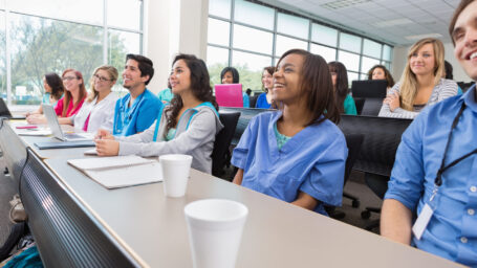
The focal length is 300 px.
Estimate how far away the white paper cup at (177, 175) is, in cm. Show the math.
Edge pixels: (175, 154), (175, 197)
True size: about 10.9 cm
Apparent size = 197 - 154 = 43 px
Depth = focal length * true size / apparent size = 300 * 10.9 / 43 = 76.0 cm
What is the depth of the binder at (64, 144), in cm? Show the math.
Edge pixels: (35, 146), (94, 143)
True size: about 28.4 cm
Apparent size = sqrt((94 - 35)^2 + (146 - 143)^2) = 59 px
Depth = focal length * true size / apparent size = 300 * 28.4 / 59 = 144.4 cm
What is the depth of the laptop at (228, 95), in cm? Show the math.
Edge pixels: (214, 95), (242, 95)
True size: about 31.3 cm
Apparent size = 242 - 214 = 28 px
Depth = focal length * true size / apparent size = 300 * 31.3 / 28 = 335.4 cm
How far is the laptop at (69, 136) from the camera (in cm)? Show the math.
Edge pixels: (43, 105), (89, 140)
True size: about 34.0 cm
Apparent size = sqrt((89 - 43)^2 + (140 - 105)^2) = 58 px
Depth = focal length * true size / apparent size = 300 * 34.0 / 58 = 175.9 cm
